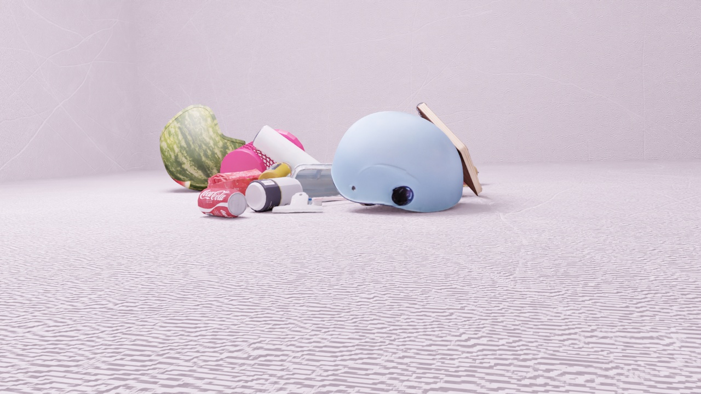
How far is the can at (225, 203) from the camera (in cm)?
94.9
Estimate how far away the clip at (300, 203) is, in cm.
99.3
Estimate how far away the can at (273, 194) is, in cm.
104.2
